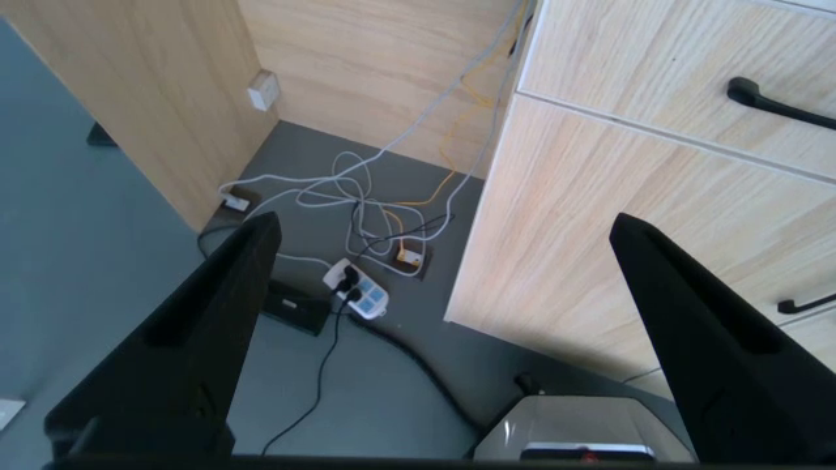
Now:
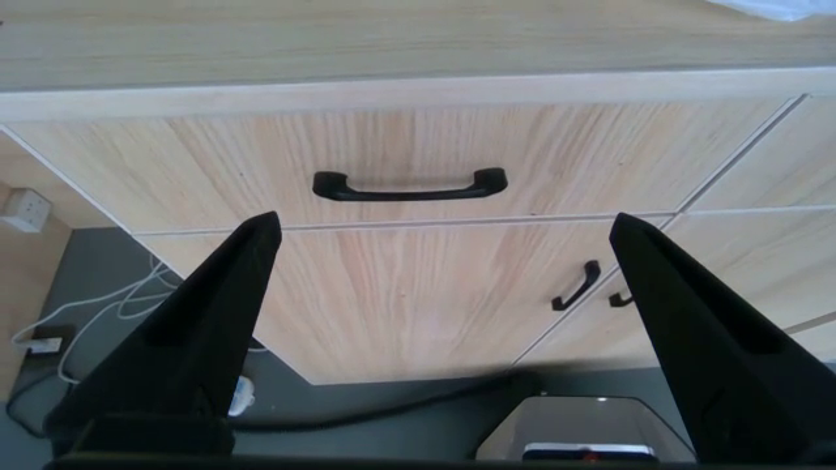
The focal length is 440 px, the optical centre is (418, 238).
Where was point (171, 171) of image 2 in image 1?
[626, 39]
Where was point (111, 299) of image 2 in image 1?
[296, 186]
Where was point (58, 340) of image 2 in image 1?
[246, 202]
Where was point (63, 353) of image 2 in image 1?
[247, 213]
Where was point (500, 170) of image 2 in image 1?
out of view
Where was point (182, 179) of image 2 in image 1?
[624, 49]
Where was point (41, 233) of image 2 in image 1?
[265, 112]
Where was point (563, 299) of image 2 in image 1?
[797, 303]
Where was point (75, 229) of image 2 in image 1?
[282, 120]
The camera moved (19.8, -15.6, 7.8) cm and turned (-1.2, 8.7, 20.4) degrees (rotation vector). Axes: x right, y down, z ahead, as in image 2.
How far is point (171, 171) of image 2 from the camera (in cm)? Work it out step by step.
Match in image 1: (626, 39)
Lens distortion: small
Without the rotation = (626, 39) rotated by (1.2, -8.7, -20.4) degrees = (473, -10)
Shift in x = 473 - 171 = 302 px
Pixels from centre = 473 - 418 = 55 px
Depth = (focal length · move right - pixels from centre · move ahead) / shift = (440 · 19.8 - 55 · 7.8) / 302 = (8712 - 429) / 302 = 8283 / 302 = 27.4 cm
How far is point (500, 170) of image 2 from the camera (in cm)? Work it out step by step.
Match in image 1: out of view, so can't triangulate
Depth by eye ≈ 29.1 cm
